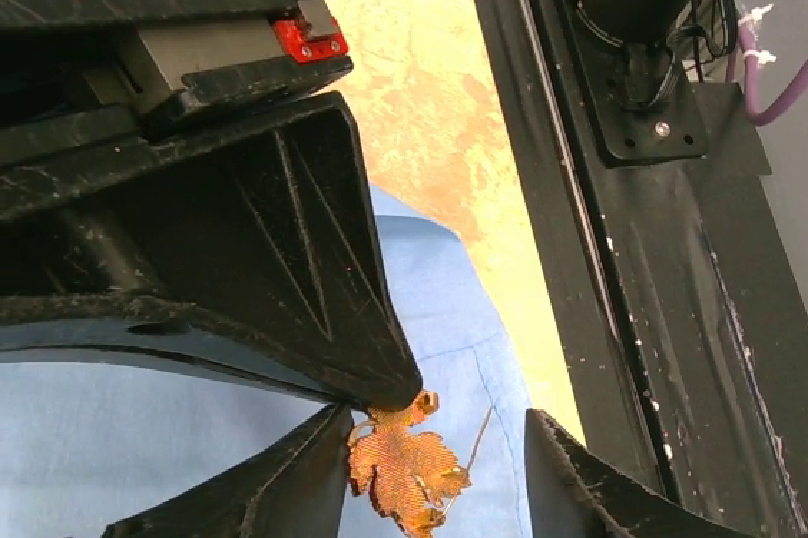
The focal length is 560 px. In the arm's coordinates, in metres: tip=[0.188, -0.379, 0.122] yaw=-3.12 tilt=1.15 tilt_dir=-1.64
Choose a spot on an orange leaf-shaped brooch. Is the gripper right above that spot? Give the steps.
Orange leaf-shaped brooch: pixel (409, 472)
Going straight down, the gripper lands at: (430, 425)
Offset right in the picture ≈ -0.007 m
Offset up in the picture ≈ -0.014 m
Picture right, in the arm's axes = (cos(yaw), sin(yaw)) = (cos(-3.12), sin(-3.12)) = (-1.000, -0.022)
Picture up, in the arm's axes = (-sin(yaw), cos(yaw)) = (0.022, -1.000)
Move = offset right * picture right + offset up * picture up = -0.007 * (-1.000, -0.022) + (-0.014) * (0.022, -1.000) = (0.007, 0.014) m
New position = tip + move = (0.188, -0.379) + (0.007, 0.014) = (0.195, -0.365) m
Length of the move = sqrt(0.007^2 + 0.014^2) = 0.016 m
Lined up (within 0.02 m)? 0.016 < 0.02, so yes
